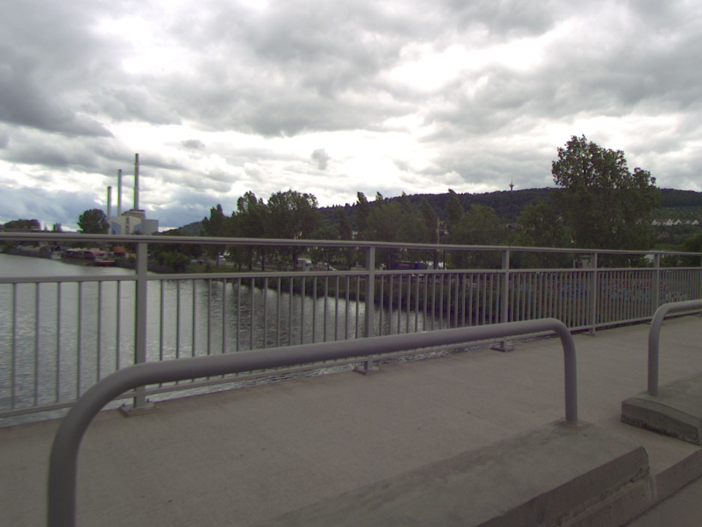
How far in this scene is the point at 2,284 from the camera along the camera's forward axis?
372 cm

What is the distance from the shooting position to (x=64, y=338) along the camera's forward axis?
4026 mm

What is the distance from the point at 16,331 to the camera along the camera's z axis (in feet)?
12.9

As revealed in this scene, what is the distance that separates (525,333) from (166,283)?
15.8 ft

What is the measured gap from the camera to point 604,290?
840 centimetres

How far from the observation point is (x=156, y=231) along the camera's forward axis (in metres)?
4.38

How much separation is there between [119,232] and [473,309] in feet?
13.1

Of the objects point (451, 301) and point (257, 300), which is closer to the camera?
point (257, 300)

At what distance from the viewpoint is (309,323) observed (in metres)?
5.17

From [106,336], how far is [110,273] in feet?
1.48

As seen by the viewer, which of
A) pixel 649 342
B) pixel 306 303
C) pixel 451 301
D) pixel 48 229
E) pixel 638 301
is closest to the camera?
pixel 48 229

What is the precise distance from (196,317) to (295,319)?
2.98 feet

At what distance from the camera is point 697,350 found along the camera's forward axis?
6.96 m

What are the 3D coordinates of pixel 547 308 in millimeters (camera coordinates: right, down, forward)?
(2811, 616, 7516)

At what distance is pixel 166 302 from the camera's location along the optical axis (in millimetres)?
4453

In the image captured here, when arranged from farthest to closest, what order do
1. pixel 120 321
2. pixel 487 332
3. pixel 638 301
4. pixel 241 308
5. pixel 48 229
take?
pixel 638 301, pixel 487 332, pixel 241 308, pixel 120 321, pixel 48 229

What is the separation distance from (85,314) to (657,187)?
85746 millimetres

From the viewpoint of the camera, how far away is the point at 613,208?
250 feet

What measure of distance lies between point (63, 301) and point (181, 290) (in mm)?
817

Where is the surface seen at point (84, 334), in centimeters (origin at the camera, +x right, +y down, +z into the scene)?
(-192, 49, 412)

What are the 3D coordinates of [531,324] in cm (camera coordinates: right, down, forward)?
(249, 81, 728)

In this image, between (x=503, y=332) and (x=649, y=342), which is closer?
(x=503, y=332)

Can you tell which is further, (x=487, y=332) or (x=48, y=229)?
(x=487, y=332)
